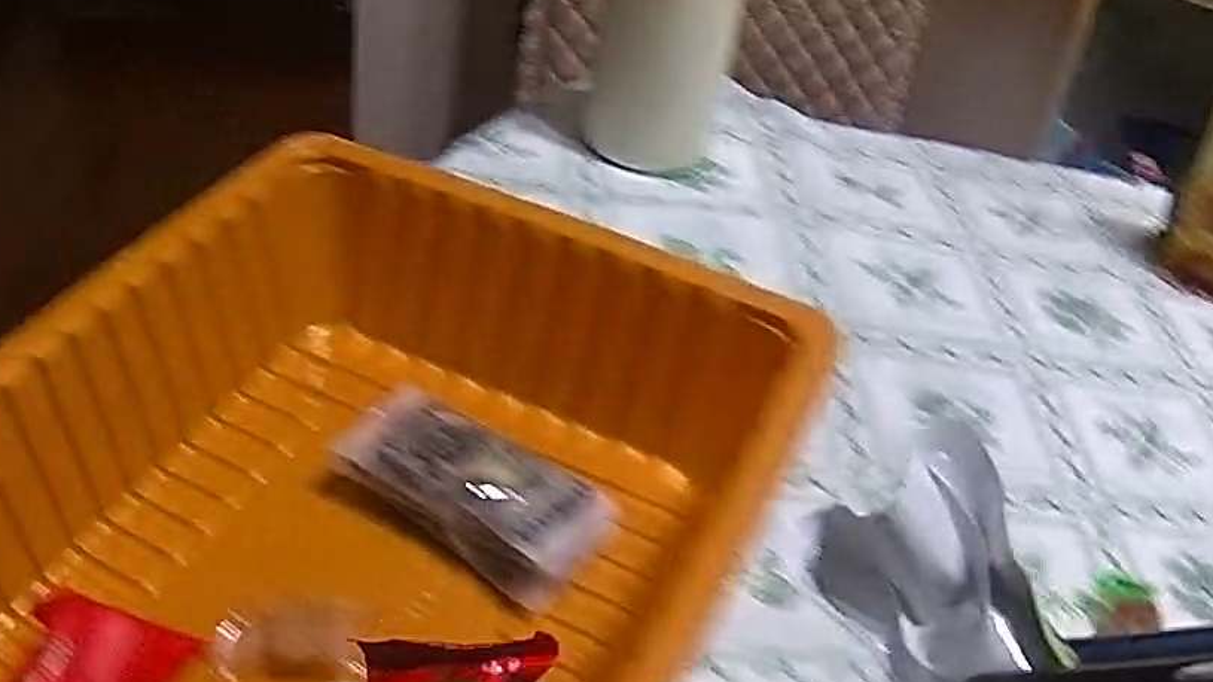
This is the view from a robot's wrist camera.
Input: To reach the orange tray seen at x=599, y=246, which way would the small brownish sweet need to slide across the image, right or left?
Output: Right.
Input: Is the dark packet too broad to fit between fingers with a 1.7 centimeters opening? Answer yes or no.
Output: Yes.
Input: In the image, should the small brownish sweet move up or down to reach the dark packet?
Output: Up.
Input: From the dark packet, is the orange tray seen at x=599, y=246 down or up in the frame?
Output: Up.
